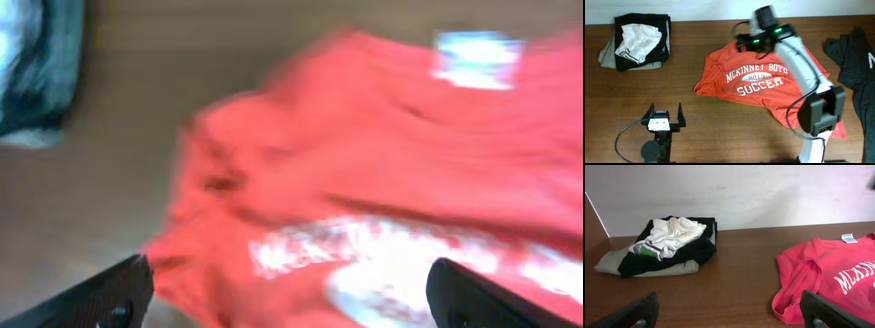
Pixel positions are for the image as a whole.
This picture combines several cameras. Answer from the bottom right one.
Query: In order to align with the T-shirt located at <830, 283>, should the arm translate left or right?
[A] right
[B] left
Result: [A] right
Query: If the end effector travels 80mm straight along where it's pointed, does it stop short of the T-shirt located at <830, 283>?
[A] Yes
[B] No
Result: [A] Yes
